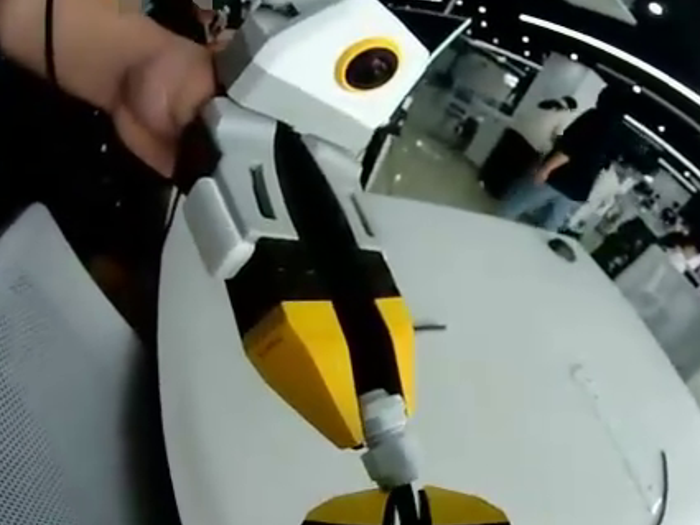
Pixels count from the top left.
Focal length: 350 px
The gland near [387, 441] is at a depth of 0.10 metres.
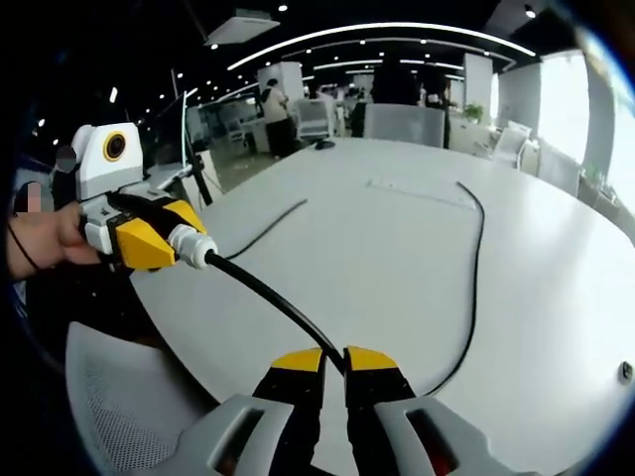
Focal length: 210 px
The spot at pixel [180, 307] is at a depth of 0.30 metres.
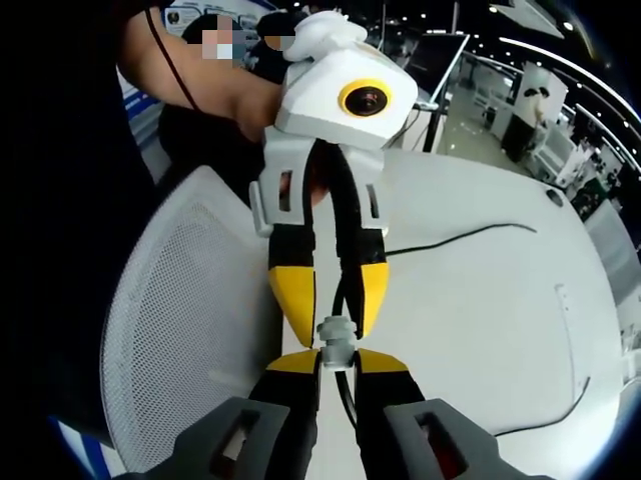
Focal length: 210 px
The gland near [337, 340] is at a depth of 0.11 metres.
